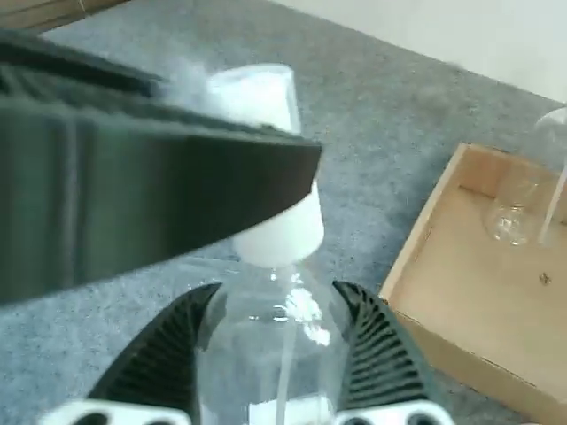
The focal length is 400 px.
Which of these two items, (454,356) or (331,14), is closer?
(454,356)

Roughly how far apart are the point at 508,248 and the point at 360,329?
0.219 metres

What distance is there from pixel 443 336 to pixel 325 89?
290 mm

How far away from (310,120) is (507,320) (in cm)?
23.7

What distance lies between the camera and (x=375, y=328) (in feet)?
0.326

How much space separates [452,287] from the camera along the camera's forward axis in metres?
0.257

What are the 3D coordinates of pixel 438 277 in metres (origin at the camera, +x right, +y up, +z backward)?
(0.094, -0.042, -0.262)

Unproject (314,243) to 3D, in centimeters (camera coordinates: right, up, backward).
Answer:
(0.5, -0.8, -10.1)

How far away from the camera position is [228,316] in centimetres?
10.6

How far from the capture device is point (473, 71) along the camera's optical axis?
1.403 feet

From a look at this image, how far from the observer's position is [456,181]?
30.6cm

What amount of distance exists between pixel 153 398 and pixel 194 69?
0.435 meters

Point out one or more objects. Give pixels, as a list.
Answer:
- clear bottle (275, 354)

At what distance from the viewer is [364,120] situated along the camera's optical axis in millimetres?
379

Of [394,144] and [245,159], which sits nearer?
[245,159]

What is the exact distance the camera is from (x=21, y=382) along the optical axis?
23.0 centimetres

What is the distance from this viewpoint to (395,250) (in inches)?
10.99
